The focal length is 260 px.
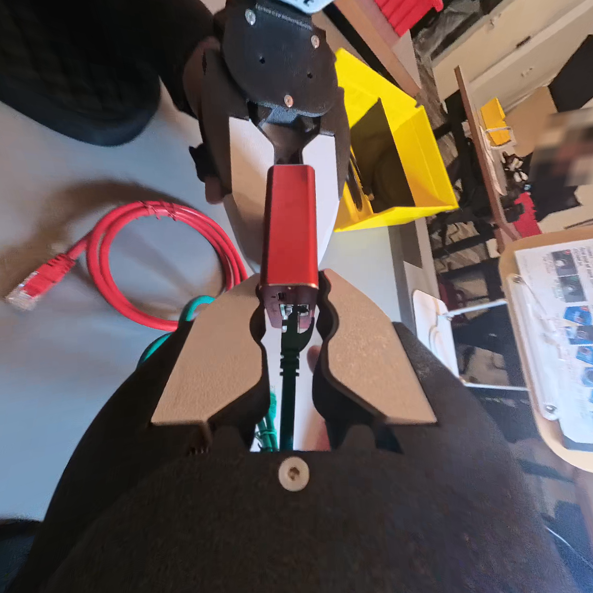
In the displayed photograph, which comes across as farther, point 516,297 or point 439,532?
point 516,297

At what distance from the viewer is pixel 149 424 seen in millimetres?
62

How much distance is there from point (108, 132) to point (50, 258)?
4.35 inches

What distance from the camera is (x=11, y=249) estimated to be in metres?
0.163

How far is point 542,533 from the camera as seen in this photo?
4.6 cm

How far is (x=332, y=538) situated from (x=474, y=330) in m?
2.395

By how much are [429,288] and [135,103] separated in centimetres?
59.2

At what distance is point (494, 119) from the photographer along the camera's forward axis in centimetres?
186.0

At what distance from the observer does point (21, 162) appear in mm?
174

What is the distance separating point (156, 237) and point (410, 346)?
0.222 metres

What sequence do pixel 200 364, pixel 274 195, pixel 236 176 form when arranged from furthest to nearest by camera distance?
pixel 236 176
pixel 274 195
pixel 200 364

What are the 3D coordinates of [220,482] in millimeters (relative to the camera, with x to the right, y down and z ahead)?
(-14, 35, 49)

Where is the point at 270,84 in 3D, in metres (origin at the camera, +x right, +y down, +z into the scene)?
(-0.015, -0.119, 0.142)

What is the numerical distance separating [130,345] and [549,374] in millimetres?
529

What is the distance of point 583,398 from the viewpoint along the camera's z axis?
0.357 meters

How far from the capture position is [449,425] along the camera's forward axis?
0.205 ft

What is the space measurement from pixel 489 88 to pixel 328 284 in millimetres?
5803

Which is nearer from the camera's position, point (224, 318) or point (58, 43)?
point (224, 318)

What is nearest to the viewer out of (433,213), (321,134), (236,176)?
(236,176)

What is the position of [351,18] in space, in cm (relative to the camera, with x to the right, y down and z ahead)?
(11.9, -60.5, 55.2)

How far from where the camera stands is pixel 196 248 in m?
0.244

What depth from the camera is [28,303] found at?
0.506ft

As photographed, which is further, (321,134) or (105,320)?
(105,320)
